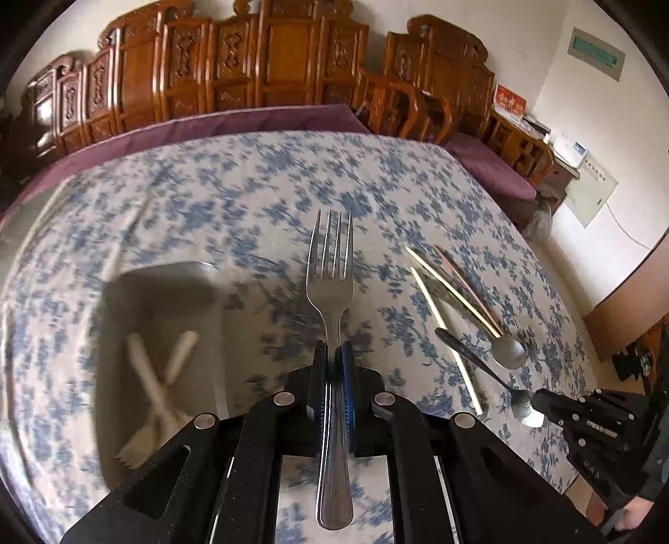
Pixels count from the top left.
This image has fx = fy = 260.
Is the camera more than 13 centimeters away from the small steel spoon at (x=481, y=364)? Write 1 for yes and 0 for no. 1
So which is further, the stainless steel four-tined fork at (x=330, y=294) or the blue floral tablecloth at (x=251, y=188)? blue floral tablecloth
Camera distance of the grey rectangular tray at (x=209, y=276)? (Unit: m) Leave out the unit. 0.214
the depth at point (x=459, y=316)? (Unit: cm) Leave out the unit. 28.4
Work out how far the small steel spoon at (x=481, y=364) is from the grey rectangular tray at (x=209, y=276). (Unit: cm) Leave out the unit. 30.1
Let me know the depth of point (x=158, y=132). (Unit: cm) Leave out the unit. 70.5
